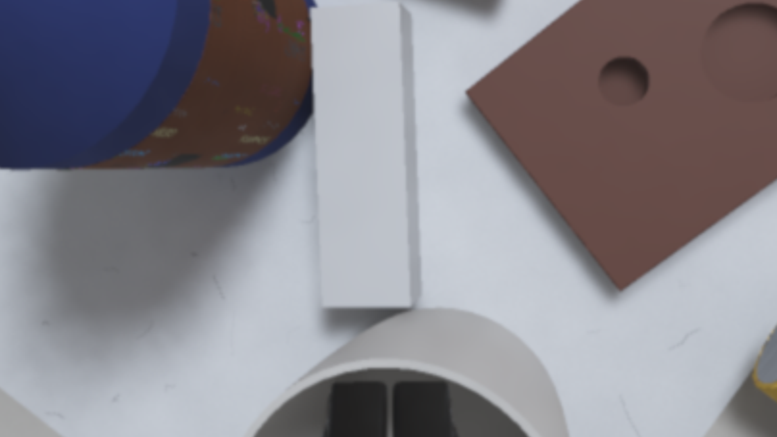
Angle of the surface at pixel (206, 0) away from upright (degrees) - 1°
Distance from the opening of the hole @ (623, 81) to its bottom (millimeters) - 7 millimetres
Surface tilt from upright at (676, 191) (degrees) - 90°
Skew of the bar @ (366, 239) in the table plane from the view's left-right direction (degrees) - 88°
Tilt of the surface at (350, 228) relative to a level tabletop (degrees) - 0°
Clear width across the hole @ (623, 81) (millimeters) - 13 millimetres
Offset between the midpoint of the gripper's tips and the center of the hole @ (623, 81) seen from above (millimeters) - 73 millimetres
